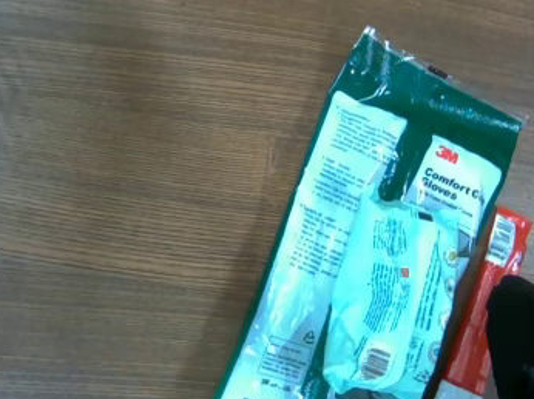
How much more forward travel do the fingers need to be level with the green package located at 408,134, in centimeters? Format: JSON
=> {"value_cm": 22.0}
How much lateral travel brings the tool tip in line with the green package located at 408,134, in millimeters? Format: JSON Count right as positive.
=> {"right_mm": 118}
